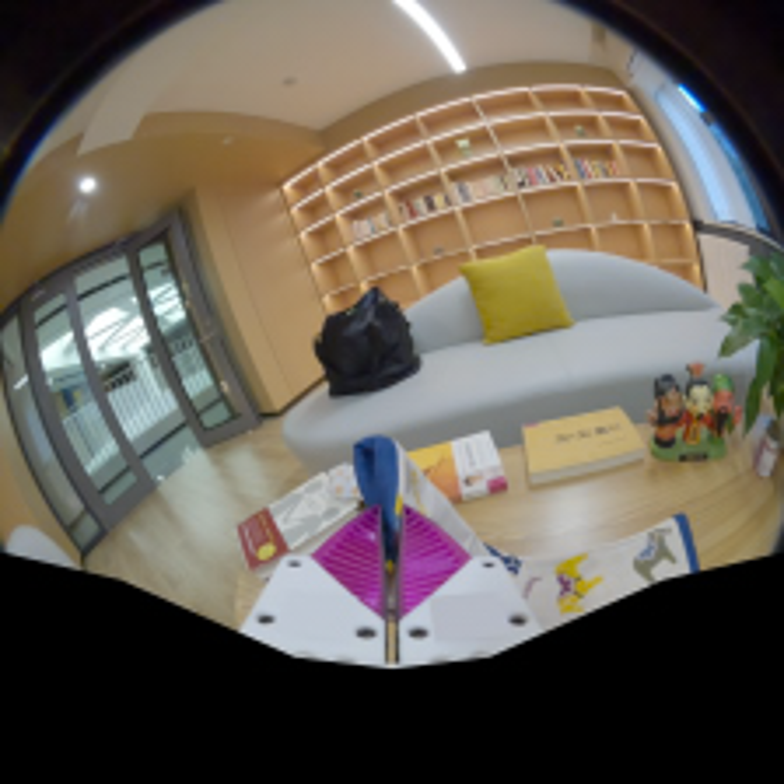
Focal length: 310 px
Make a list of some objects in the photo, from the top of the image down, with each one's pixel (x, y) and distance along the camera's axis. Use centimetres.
- yellow pillow: [516, 292]; 114.9 cm
- light gray sofa: [635, 323]; 91.1 cm
- black bag: [369, 344]; 108.1 cm
- glass door: [194, 348]; 239.7 cm
- yellow book: [603, 439]; 40.4 cm
- orange and white book: [470, 467]; 48.9 cm
- red and white book: [295, 523]; 46.2 cm

